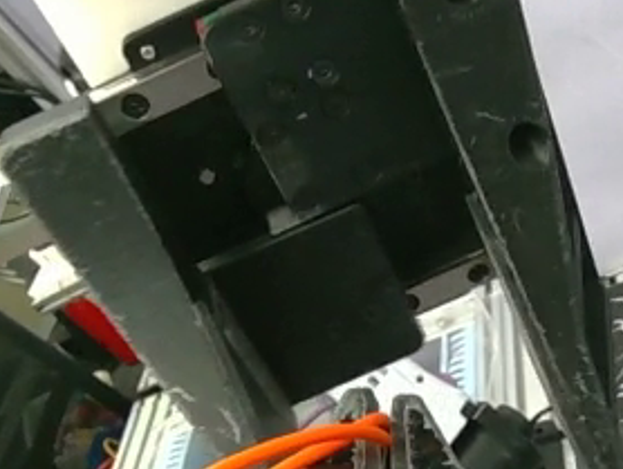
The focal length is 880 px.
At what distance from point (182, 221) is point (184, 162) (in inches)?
0.52

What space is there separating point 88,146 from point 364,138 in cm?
5.6

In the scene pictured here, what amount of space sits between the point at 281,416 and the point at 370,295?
36 millimetres

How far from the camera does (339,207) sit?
0.198 m

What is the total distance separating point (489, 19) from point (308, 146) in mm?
47

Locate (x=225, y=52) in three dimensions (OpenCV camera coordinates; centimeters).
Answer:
(-1.6, -3.5, 17.7)

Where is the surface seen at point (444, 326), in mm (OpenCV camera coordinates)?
(139, 95, 899)

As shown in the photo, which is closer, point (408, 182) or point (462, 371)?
point (408, 182)

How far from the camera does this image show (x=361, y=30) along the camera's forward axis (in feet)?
0.583

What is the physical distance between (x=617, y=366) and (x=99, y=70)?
63.7 centimetres

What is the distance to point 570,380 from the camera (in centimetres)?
15.9

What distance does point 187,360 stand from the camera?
0.176 metres

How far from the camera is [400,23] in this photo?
17.6 centimetres

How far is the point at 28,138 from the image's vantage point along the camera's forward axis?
0.563 ft

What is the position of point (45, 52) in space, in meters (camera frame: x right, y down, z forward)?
(-0.244, -0.167, 0.851)

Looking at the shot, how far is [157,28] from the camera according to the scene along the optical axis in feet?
0.608

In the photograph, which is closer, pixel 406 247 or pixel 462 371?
pixel 406 247

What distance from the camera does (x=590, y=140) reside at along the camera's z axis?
78.7 centimetres

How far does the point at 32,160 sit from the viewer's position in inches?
6.77
